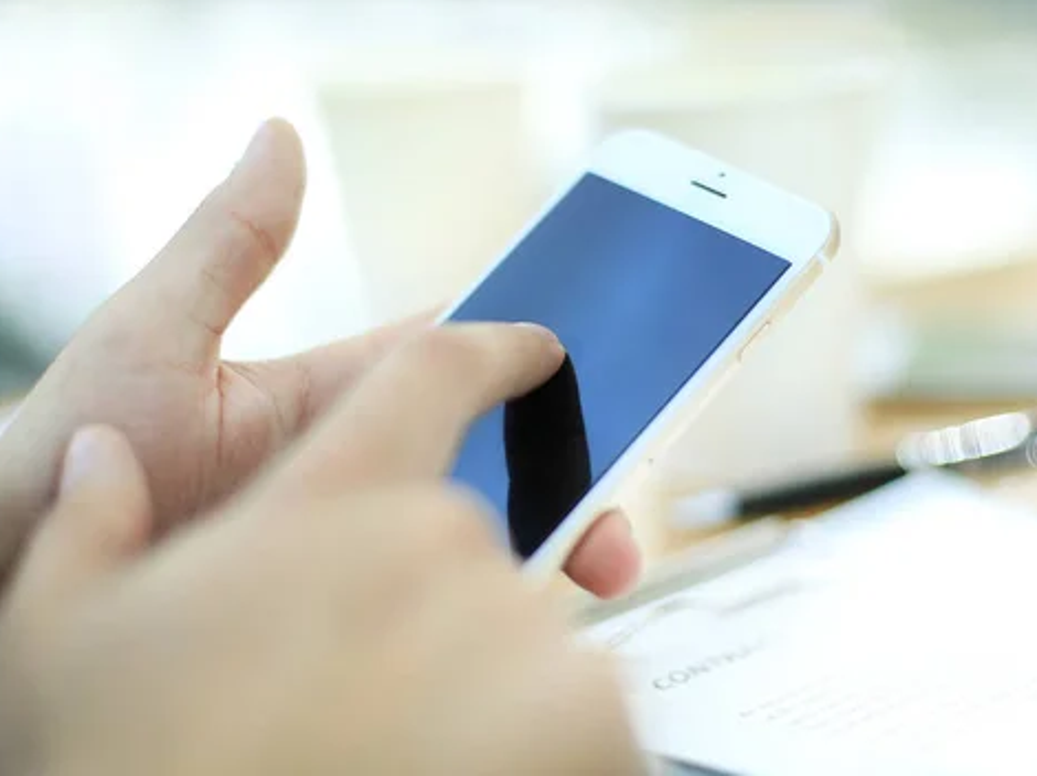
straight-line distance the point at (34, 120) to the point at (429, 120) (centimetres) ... 25.4
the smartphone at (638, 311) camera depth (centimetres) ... 52.5
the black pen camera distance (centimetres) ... 62.8
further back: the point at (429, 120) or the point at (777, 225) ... point at (429, 120)
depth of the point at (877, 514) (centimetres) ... 58.4
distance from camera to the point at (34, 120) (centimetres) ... 82.3
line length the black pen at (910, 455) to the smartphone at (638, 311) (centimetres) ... 14.0
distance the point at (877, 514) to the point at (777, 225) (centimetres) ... 10.1
